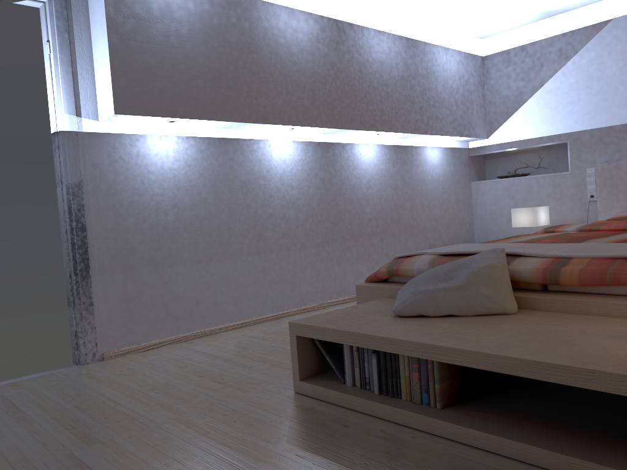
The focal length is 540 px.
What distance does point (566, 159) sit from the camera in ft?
17.3

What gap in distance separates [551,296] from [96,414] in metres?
1.90

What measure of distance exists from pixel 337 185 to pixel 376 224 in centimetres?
57

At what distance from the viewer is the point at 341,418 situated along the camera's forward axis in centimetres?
198

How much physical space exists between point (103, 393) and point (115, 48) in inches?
71.5

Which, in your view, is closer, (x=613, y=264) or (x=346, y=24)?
(x=613, y=264)

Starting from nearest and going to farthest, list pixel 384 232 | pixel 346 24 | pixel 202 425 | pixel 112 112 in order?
pixel 202 425 < pixel 112 112 < pixel 346 24 < pixel 384 232

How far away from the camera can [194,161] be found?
3.54m

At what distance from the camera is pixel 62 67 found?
9.81 feet

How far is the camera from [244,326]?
375 cm

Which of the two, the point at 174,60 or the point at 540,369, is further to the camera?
the point at 174,60

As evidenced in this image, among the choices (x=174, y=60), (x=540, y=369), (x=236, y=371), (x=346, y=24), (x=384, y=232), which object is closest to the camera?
(x=540, y=369)

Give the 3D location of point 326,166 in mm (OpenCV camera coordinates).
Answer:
(100, -548, 4323)

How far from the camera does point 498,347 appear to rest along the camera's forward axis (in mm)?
1656

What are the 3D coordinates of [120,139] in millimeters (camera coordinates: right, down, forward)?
(-1139, -567, 3212)

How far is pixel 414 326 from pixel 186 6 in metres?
2.41

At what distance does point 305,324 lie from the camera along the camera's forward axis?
2.22 m

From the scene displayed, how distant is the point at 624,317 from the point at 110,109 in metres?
2.66

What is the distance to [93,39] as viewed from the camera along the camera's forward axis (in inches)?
121

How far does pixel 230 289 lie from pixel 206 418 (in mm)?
1658

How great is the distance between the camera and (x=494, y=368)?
1597mm

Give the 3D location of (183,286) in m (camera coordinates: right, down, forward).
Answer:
(-0.83, 0.33, 3.47)

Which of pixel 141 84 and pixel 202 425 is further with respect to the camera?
pixel 141 84
